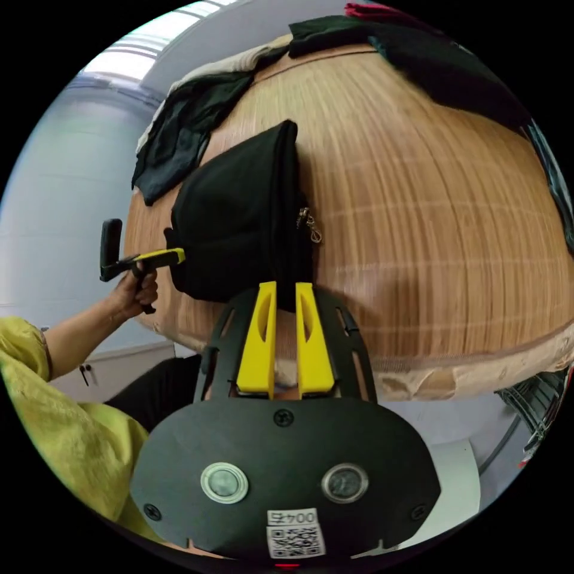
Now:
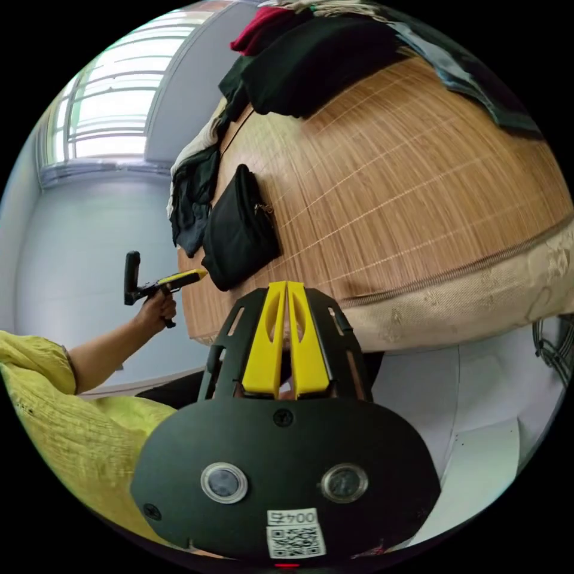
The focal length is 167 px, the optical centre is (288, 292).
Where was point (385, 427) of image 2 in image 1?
on the gripper
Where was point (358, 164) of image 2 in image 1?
[510, 203]
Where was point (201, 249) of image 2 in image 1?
[169, 195]
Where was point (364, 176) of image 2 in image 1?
[515, 220]
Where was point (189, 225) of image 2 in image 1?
[163, 159]
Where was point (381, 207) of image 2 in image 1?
[524, 266]
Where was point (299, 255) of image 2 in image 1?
[425, 268]
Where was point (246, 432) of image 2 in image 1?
on the gripper
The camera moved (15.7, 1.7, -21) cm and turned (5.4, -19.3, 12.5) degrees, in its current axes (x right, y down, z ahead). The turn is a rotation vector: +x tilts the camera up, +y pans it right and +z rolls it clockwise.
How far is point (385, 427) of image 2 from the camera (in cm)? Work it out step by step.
Match in image 1: it moves with the camera, so can't triangulate
Depth ≈ 3.9 cm
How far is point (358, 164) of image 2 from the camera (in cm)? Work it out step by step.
Match in image 1: (510, 203)
Lens distortion: too large to triangulate
Depth ≈ 19.3 cm
